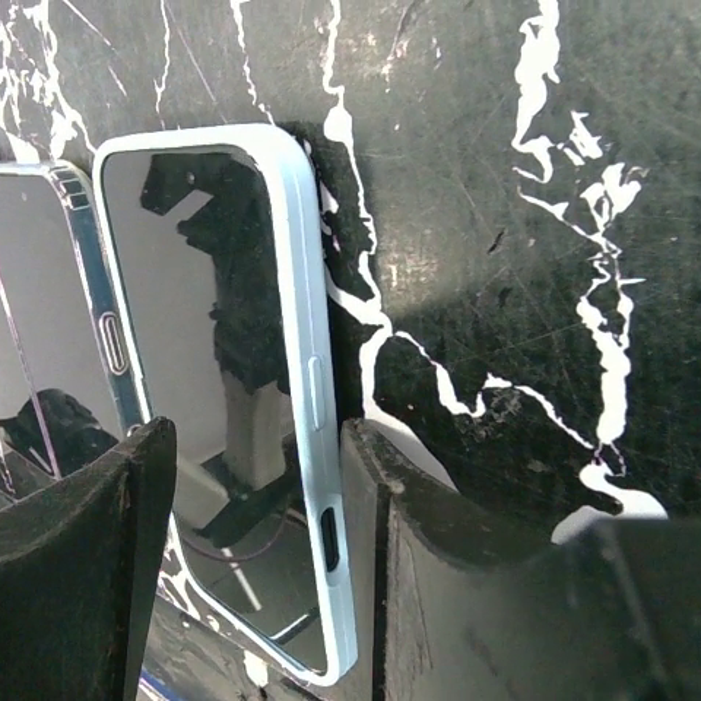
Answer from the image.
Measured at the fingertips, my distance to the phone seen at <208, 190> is 5.6 cm.
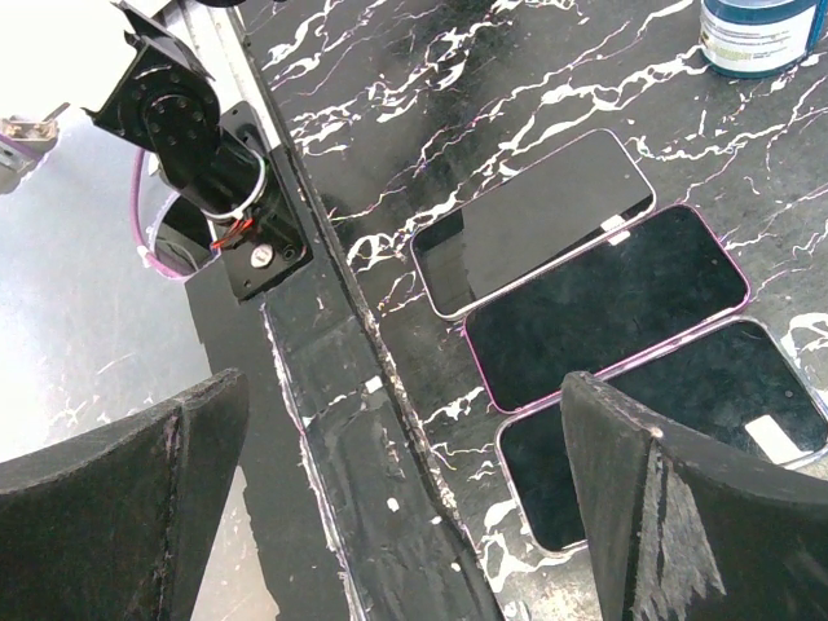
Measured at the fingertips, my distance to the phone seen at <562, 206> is 22.7 cm.
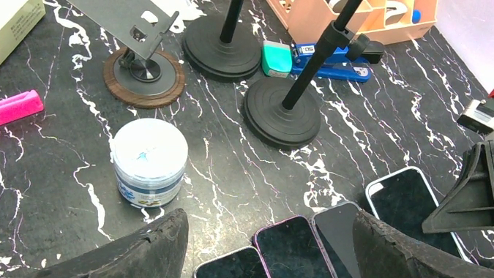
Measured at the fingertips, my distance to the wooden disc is 28.7 cm.
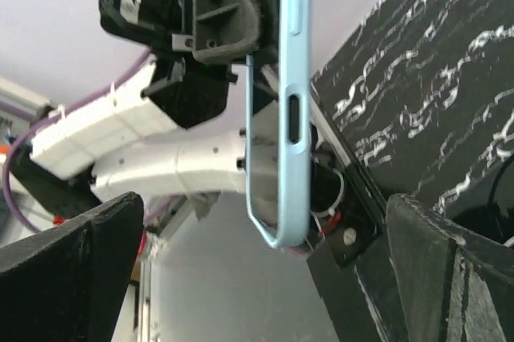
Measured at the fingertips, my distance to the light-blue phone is 2.5 cm.
